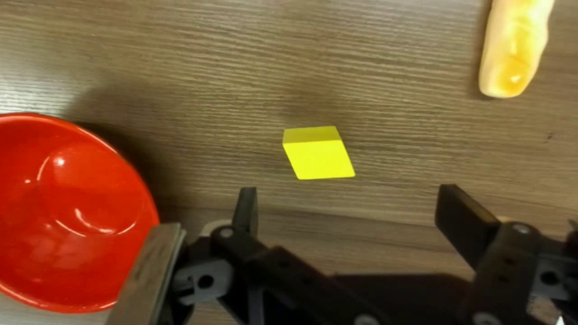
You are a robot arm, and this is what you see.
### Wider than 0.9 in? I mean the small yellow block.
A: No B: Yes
B

